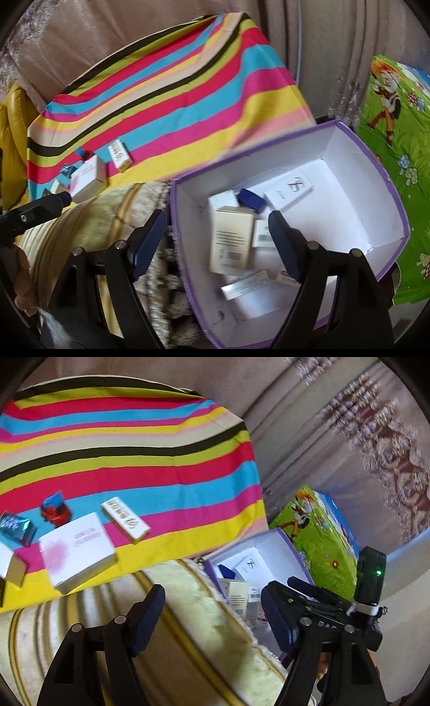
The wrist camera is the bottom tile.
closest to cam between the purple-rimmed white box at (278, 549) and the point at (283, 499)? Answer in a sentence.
The purple-rimmed white box at (278, 549) is closer.

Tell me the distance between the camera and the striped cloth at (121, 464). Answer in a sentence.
The camera is 10.7 inches from the striped cloth at (121, 464).

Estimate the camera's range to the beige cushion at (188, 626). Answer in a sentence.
It's roughly 5.2 inches from the lens.

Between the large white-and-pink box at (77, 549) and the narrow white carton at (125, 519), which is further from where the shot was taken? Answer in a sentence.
It's the narrow white carton.

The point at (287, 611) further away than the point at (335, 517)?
no

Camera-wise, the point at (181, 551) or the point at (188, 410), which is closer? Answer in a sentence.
The point at (181, 551) sits closer.

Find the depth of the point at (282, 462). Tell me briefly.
Roughly 35.1 inches from the viewpoint.

